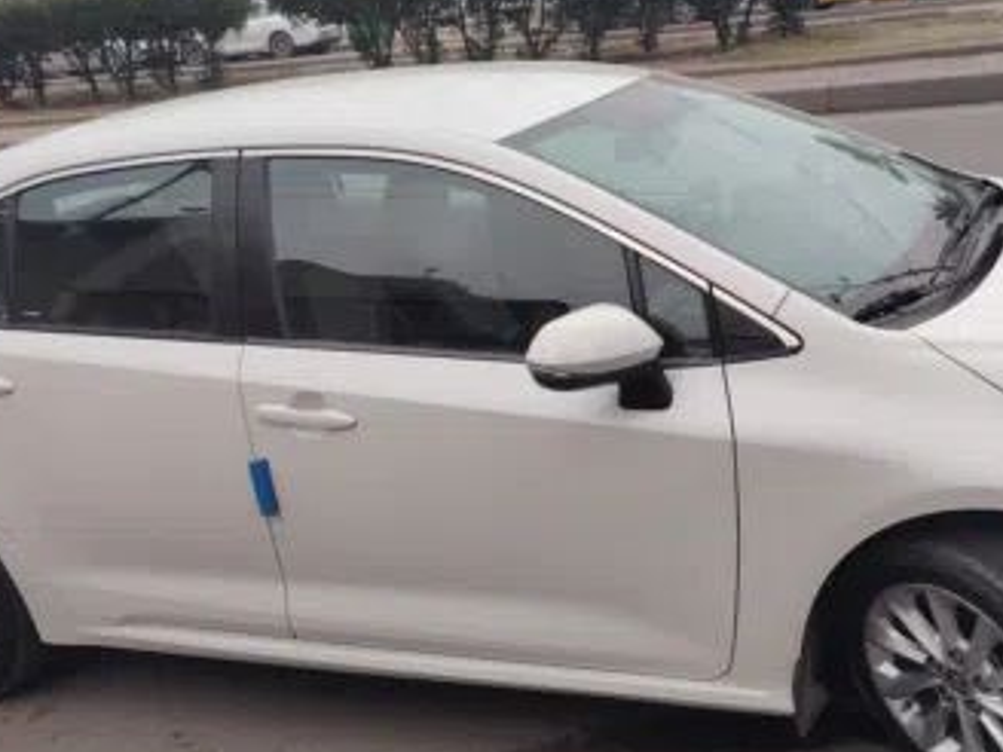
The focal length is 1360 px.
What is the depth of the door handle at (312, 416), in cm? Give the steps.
Endpoints: (254, 414), (357, 423)
Physical size ≈ 21.8 cm
Size in the image = sqrt((357 - 254)^2 + (423 - 414)^2) = 103 px
Distance from the camera = focal length * physical size / size in the image = 1360 * 21.8 / 103 = 287.8 cm
